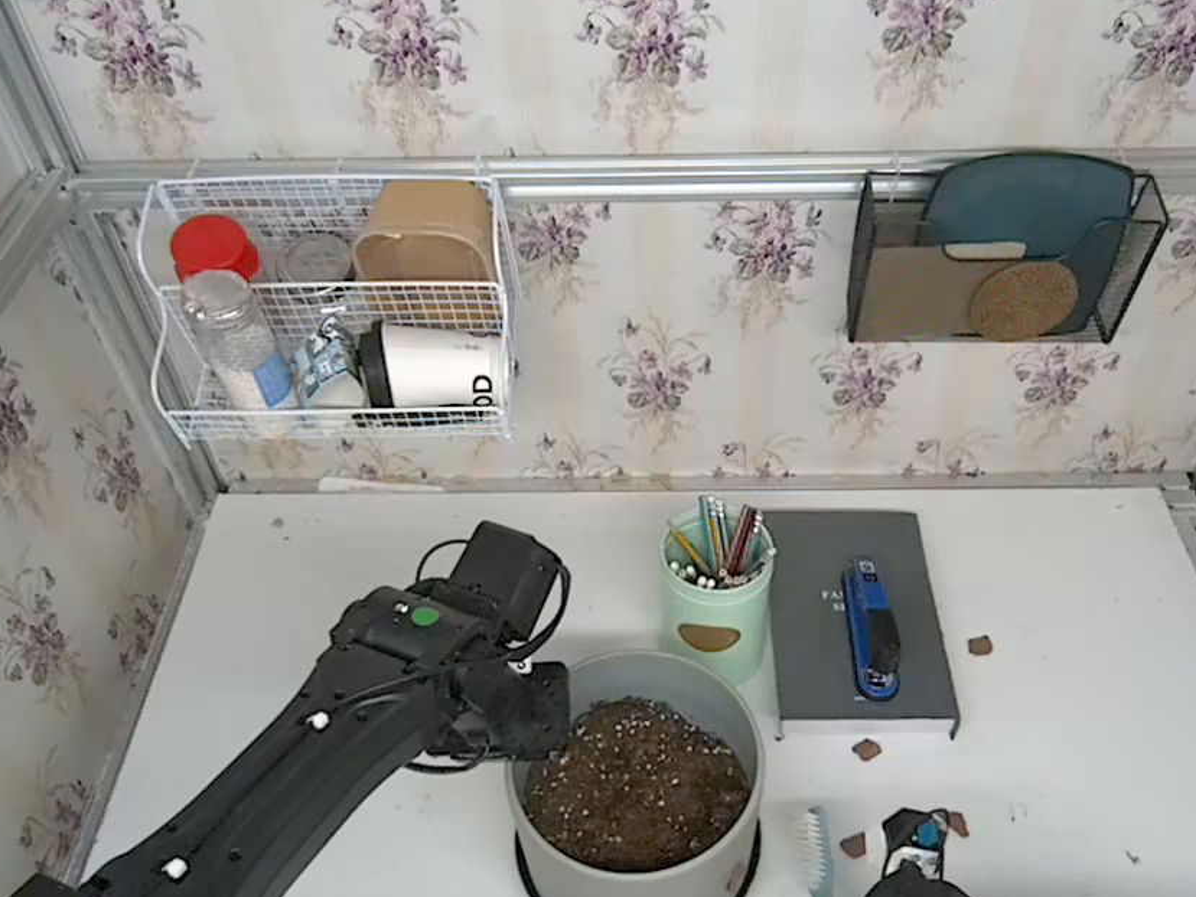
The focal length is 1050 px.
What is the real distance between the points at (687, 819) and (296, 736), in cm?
40.7
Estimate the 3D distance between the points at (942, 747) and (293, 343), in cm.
71.6
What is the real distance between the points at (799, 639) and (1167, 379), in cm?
53.2
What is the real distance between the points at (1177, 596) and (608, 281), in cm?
69.1
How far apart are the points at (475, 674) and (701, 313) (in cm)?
63.3
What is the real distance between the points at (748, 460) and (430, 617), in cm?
71.9
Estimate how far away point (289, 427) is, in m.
0.97
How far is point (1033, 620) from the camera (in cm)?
110.1
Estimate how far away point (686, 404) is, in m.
1.19
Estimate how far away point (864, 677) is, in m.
0.99
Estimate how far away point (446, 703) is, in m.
0.58
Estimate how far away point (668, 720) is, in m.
0.91
